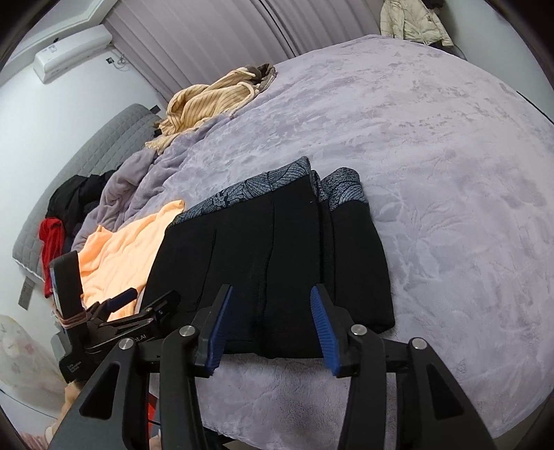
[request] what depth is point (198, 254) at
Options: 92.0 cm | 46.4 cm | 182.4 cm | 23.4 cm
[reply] 23.4 cm
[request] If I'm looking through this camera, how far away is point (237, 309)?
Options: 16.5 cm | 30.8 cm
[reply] 16.5 cm
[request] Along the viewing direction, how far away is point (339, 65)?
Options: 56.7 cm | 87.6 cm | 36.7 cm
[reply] 56.7 cm
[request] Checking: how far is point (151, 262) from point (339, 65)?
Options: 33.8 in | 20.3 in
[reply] 33.8 in
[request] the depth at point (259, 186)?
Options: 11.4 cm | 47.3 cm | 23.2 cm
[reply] 23.2 cm
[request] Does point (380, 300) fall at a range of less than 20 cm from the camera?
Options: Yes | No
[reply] Yes
